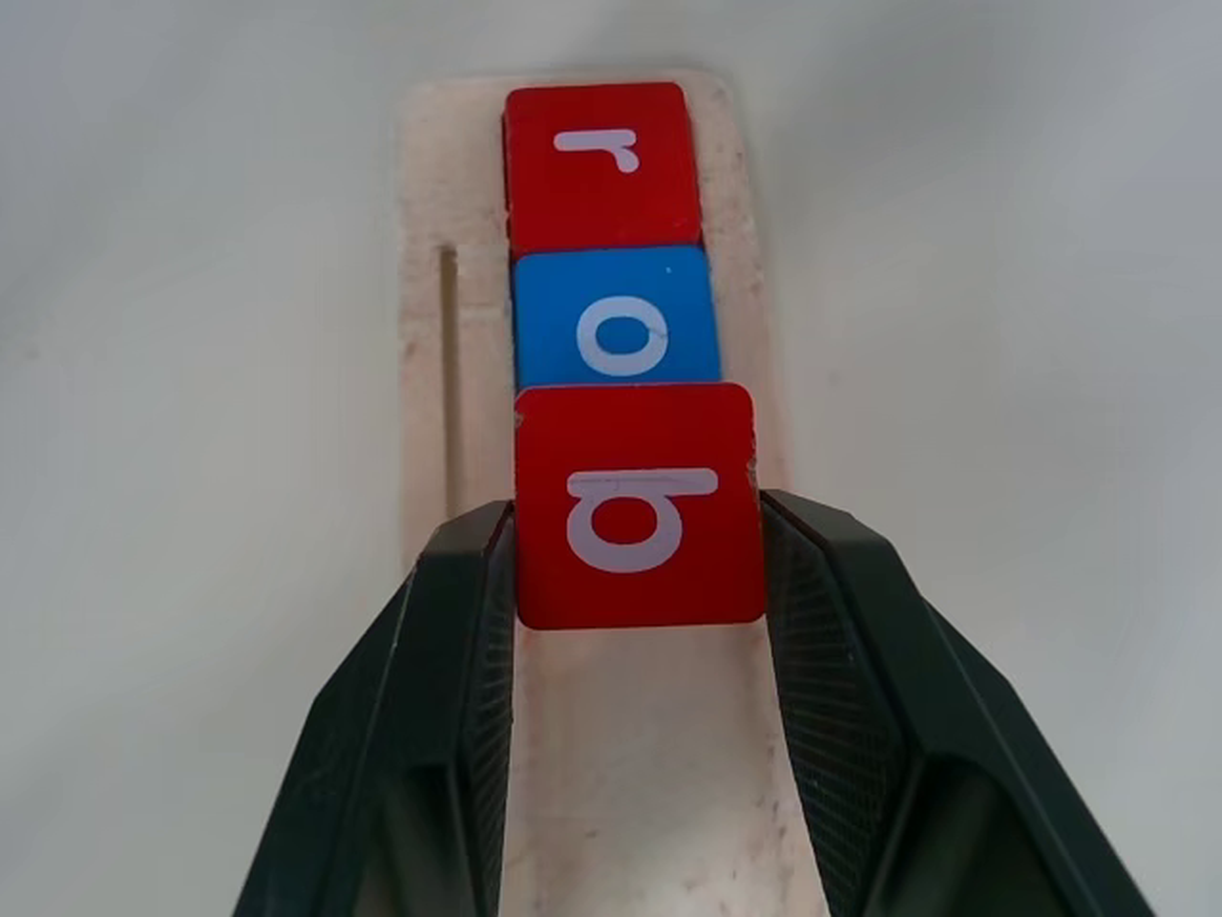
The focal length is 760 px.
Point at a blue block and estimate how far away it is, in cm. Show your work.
Position in the image: (608, 316)
Edges: (514, 319), (712, 313)
Size in the image = √((712 - 514)² + (319 - 313)²) = 198 px
Physical size ≈ 3.2 cm
Distance = focal length · physical size / size in the image = 760 · 3.2 / 198 = 12.3 cm
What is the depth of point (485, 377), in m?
0.127
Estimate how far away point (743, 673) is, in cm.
11.2
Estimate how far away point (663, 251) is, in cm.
12.5
